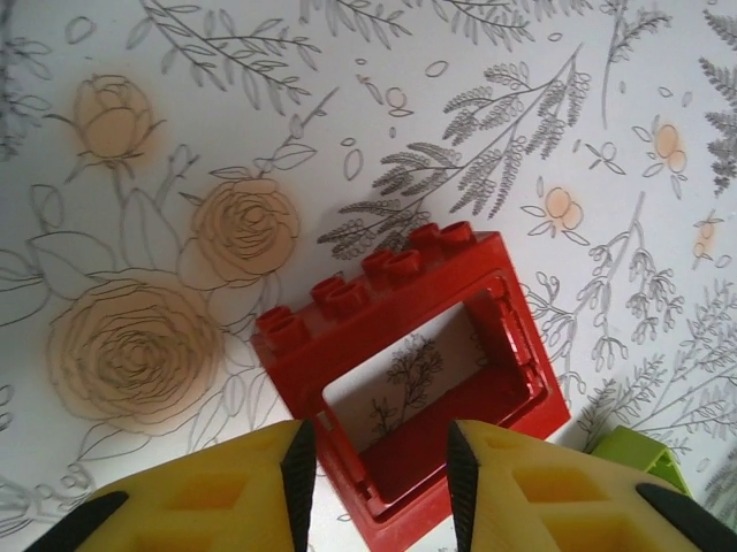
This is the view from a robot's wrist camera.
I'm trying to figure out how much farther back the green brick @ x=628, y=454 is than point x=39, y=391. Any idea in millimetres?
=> Roughly 52 mm
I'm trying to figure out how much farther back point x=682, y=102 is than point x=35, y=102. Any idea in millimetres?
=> Roughly 73 mm
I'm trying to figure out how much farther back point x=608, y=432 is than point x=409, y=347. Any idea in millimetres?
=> Roughly 35 mm
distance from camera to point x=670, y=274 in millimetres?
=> Roughly 178 mm
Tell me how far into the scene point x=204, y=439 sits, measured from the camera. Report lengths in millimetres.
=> Roughly 118 mm
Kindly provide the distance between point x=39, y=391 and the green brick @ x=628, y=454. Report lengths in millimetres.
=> Roughly 179 mm
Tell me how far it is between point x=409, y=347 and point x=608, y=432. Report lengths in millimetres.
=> Roughly 96 mm
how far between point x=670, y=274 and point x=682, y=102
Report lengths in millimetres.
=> Roughly 67 mm
